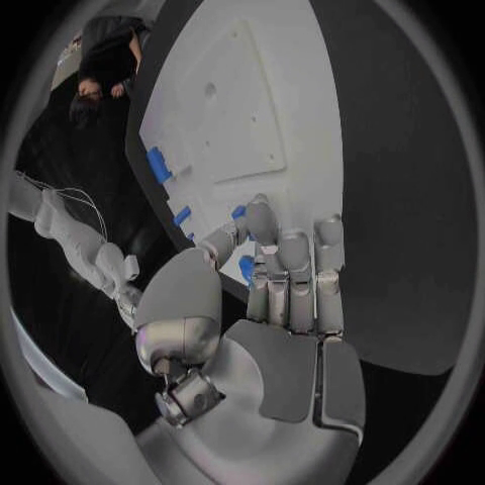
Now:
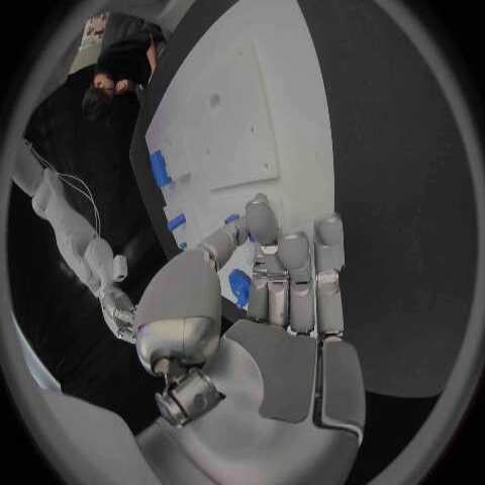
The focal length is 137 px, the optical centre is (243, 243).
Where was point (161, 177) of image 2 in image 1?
[161, 172]
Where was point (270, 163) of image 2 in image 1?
[275, 153]
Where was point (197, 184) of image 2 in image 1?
[199, 176]
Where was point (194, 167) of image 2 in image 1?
[195, 160]
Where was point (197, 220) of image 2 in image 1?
[203, 211]
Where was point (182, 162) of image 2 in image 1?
[181, 156]
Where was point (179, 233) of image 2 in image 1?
[186, 225]
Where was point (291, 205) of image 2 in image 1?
[299, 195]
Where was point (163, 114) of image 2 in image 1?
[155, 109]
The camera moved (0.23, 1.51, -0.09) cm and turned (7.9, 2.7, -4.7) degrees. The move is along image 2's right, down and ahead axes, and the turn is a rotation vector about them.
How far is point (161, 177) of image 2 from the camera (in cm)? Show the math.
Match in image 1: (161, 172)
Lens distortion: too large to triangulate
Depth by eye ≈ 23.7 cm
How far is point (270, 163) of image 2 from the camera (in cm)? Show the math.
Match in image 1: (275, 153)
Lens distortion: too large to triangulate
Depth by eye ≈ 11.7 cm
